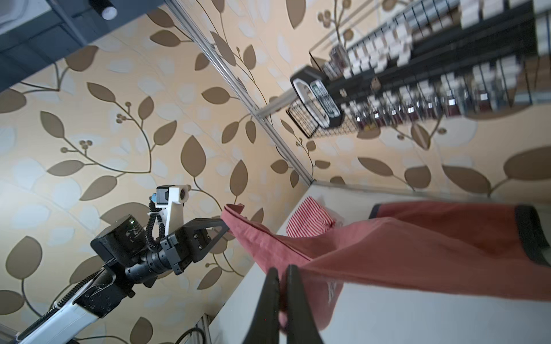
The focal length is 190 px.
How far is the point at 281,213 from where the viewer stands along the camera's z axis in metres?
0.99

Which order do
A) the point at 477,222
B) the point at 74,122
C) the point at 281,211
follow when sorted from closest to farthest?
the point at 477,222, the point at 74,122, the point at 281,211

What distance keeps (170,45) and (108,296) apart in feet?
2.60

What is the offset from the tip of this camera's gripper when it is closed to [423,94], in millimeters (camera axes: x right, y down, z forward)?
(176, -135, 143)

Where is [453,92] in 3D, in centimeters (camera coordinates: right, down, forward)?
(19.3, -7.9, 21.6)

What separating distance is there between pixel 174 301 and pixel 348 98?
0.92m

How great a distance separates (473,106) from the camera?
0.21 metres

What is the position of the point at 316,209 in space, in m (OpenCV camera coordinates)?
(0.141, 0.159, 0.779)

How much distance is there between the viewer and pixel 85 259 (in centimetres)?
63.9

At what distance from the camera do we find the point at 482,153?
1.311ft

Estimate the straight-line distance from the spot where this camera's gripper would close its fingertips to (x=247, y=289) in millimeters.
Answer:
775

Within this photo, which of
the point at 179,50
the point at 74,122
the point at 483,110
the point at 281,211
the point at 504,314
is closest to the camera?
the point at 483,110

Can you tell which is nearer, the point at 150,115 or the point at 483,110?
the point at 483,110

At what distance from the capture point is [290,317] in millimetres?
65

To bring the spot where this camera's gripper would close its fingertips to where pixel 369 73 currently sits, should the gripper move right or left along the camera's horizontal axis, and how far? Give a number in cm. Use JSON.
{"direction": "right", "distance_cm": 12.1}

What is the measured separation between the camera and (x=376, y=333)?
1.290 feet

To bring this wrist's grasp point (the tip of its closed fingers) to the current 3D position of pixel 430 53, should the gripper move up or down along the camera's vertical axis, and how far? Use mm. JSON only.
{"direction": "up", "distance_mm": 162}

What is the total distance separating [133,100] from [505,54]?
916mm

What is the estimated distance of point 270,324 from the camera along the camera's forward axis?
0.06 meters

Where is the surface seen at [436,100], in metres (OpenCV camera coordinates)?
(0.187, -0.076, 0.232)

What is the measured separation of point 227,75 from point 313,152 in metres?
0.49

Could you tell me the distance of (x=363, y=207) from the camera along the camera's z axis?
25.83 inches

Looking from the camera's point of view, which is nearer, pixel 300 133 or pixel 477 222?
pixel 477 222

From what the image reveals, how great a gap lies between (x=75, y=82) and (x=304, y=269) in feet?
3.00

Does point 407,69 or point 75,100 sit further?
point 75,100

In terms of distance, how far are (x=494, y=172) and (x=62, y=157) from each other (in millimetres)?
1165

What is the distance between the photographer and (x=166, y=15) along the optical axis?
0.75 m
